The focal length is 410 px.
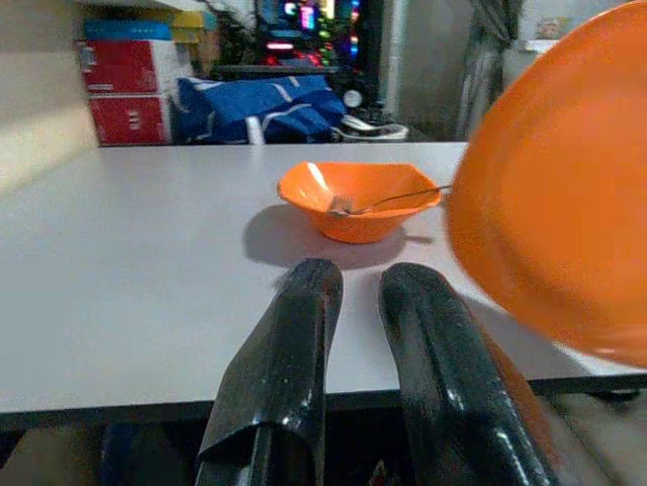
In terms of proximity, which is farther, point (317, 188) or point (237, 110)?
point (237, 110)

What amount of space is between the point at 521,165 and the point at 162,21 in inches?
38.08

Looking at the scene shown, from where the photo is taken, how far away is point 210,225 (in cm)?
50.3

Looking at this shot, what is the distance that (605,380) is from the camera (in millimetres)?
283

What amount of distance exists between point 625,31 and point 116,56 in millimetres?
881

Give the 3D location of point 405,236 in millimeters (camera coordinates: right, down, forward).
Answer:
(89, -9, 483)

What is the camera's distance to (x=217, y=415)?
0.062 meters

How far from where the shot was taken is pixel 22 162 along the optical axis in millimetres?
650

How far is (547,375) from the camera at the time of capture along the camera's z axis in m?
0.282

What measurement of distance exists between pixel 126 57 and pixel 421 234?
28.66 inches

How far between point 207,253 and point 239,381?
390 mm

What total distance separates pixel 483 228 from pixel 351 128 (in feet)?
2.479

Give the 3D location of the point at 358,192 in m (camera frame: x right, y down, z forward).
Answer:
(0.037, -0.067, 0.538)

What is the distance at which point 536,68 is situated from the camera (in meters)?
0.272

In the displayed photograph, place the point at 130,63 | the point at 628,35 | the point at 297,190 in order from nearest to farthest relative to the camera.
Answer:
the point at 628,35, the point at 297,190, the point at 130,63

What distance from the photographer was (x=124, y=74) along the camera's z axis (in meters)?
0.846

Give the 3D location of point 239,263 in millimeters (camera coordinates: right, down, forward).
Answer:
(-92, 20, 420)

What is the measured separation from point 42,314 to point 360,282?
27.1 centimetres

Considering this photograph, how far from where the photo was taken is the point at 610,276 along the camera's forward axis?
27.3 cm

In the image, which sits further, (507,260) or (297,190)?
(297,190)

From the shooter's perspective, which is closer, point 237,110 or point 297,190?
point 297,190

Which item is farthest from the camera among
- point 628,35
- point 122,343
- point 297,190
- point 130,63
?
point 130,63

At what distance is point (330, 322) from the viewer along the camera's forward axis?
0.285ft
